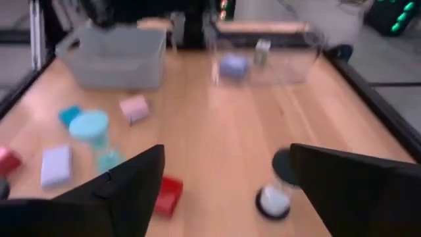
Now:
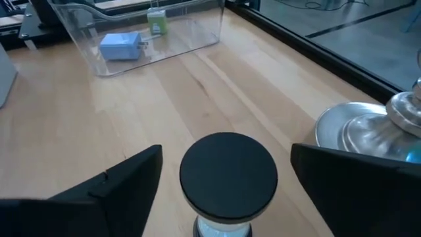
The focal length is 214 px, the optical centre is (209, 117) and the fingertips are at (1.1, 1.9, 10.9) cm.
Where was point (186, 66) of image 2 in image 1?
[274, 93]
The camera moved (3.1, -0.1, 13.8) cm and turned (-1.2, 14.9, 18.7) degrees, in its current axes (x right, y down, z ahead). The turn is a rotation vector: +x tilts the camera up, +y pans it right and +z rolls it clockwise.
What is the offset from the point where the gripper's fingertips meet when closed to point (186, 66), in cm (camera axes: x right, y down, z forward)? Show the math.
Same point in image 1: (274, 93)
Lens distortion: small
With the camera's turn undone = (274, 93) rotated by (1.2, -14.9, -18.7) degrees = (206, 79)
Disparity in x = 206 - 186 = 20 px
Pixels from centre = 206 - 209 = -3 px
Depth = (focal length * move right - pixels from centre * move ahead) / disparity = (214 * 3.1 - (-3) * 13.8) / 20 = (663.4 - (-41.4)) / 20 = 704.8 / 20 = 35.2 cm
Right of the camera = (x - centre x) * depth / focal length = (186 - 209) * 35.2 / 214 = -3.8 cm
Down from the camera = (y - centre y) * depth / focal length = (66 - 117) * 35.2 / 214 = -8.4 cm
Offset = (right, down, depth) - fingertips = (-3.8, -8.4, 35.2) - (1.1, 1.9, 10.9) = (-4.9, -10.3, 24.3) cm
Between the fingers? no
